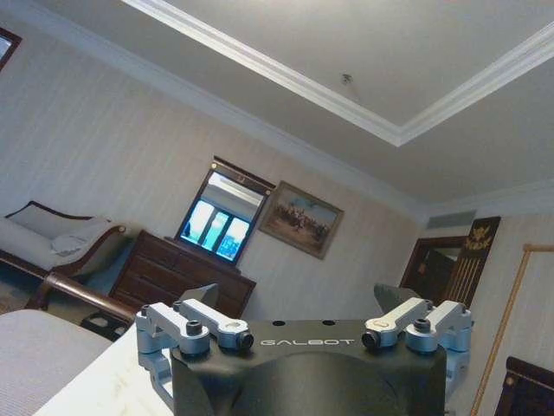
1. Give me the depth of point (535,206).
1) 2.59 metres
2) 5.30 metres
1) 2.59 metres
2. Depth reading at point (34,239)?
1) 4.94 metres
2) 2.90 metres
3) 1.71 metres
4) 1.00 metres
2) 2.90 metres
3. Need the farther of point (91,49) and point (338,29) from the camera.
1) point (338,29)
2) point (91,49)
2) point (91,49)
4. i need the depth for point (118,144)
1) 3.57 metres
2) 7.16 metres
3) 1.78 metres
1) 3.57 metres
